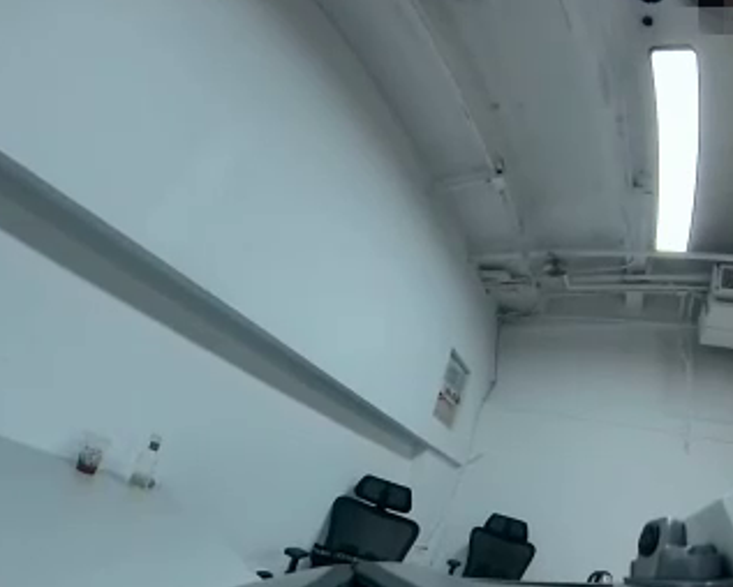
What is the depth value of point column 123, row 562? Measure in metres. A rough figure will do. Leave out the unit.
0.4
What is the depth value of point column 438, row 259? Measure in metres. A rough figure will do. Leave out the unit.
2.5
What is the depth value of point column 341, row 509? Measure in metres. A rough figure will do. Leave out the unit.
1.7
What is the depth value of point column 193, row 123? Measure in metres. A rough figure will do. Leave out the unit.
1.2
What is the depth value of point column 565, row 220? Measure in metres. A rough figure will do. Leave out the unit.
2.6
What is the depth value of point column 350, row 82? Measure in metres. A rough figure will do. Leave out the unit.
1.9
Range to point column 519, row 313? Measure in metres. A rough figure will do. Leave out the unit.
3.4
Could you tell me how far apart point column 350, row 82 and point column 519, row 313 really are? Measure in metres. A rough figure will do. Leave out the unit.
2.6
